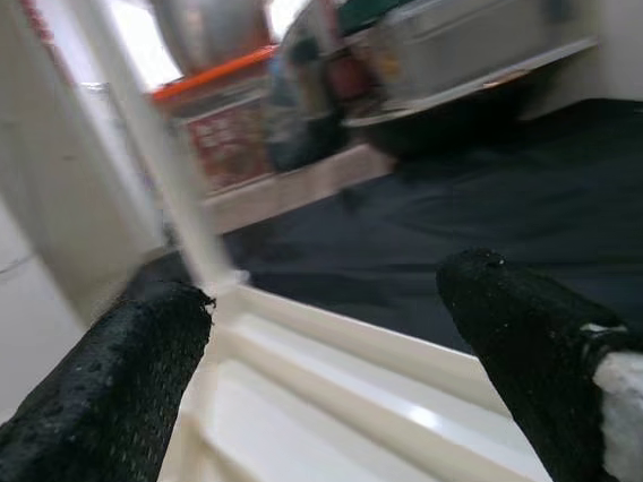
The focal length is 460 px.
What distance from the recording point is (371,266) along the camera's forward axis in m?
0.46

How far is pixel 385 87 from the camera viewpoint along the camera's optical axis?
2.942 feet

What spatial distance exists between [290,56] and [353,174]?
0.30 metres

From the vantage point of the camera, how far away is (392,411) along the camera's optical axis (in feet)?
0.83

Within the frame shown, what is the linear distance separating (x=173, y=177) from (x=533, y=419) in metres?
0.42

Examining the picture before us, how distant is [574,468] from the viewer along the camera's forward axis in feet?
0.22

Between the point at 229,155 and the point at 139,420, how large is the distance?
3.488 feet

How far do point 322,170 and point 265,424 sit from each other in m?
0.85

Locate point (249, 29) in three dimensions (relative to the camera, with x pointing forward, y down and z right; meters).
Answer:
(1.078, -0.494, -0.168)

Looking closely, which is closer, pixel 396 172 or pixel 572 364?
pixel 572 364

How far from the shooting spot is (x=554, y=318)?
0.227 feet

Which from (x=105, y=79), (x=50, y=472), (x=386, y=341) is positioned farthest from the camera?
(x=105, y=79)

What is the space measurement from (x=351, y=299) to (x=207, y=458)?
18.5 centimetres

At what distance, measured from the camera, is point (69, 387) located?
0.200 ft

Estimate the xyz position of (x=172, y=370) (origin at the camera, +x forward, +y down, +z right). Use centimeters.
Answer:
(8.4, 2.4, -2.7)

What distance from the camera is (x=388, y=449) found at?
232 millimetres

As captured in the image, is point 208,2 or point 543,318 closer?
point 543,318

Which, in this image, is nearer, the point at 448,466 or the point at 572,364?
the point at 572,364

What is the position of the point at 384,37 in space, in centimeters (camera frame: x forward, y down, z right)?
(79.1, -34.7, 10.7)

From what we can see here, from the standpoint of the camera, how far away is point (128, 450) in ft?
0.22

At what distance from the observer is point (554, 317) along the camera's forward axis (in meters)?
0.07

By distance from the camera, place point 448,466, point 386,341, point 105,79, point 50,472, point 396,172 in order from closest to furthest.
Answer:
point 50,472 < point 448,466 < point 386,341 < point 105,79 < point 396,172
